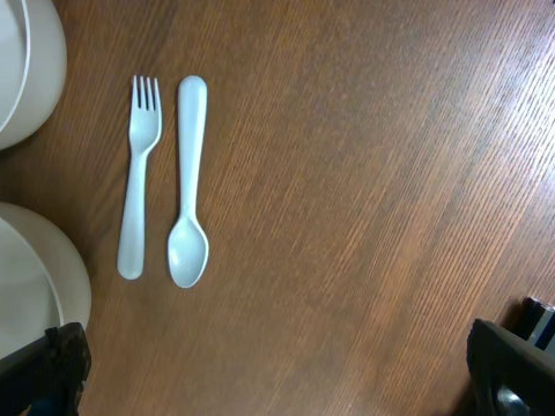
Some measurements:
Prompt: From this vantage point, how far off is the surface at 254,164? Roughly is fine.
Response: It's 29 centimetres away.

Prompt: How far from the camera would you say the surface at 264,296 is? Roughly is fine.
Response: The camera is 30 centimetres from the surface at 264,296.

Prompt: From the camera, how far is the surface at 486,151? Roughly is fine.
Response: Somewhere near 27 centimetres.

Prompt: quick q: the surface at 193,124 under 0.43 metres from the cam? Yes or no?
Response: Yes.

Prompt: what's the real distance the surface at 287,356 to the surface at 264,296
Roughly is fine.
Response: It comes to 5 centimetres.

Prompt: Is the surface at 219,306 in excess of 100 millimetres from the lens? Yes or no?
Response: Yes.

